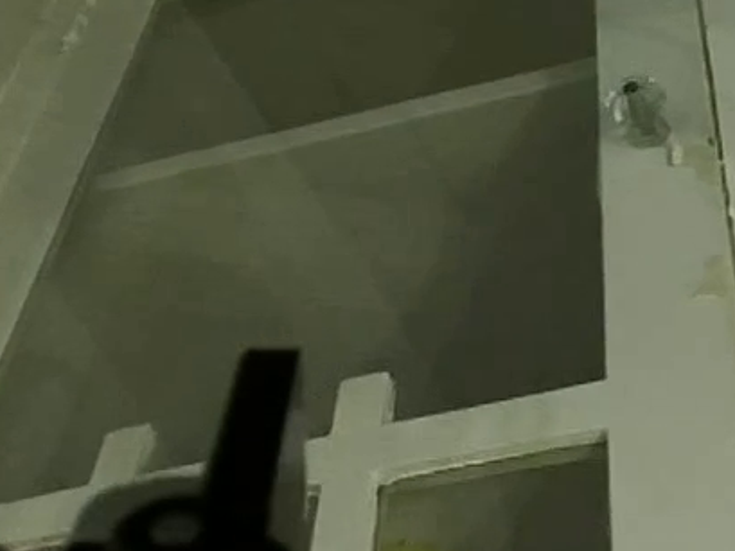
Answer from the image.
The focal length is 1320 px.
- Tell me if the point at (687, 469) is nearer to the camera than 100 centimeters. (Y/N)
= Y
- Tell me if the point at (209, 81) is nearer to the camera than 50 centimeters. (Y/N)
= N
- Tell me if the point at (478, 0) is nearer to the camera than 240 centimeters. (Y/N)
= Y
- Tell me if the point at (245, 280) is nearer to the camera than 40 centimeters. (Y/N)
= N
- Tell me if the point at (94, 345) is nearer to the camera than 40 centimeters. (Y/N)
= N
- Tell me if the point at (309, 264) is nearer to the camera than 40 centimeters. (Y/N)
= N
